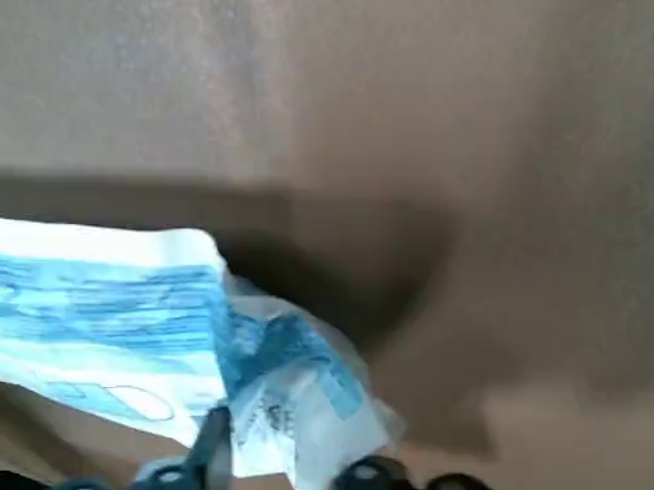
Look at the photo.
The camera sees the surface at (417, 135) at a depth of 3 inches.
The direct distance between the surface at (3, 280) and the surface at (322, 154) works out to 4 inches.
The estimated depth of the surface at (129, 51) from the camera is 4 inches.
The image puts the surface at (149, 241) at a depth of 5 inches.
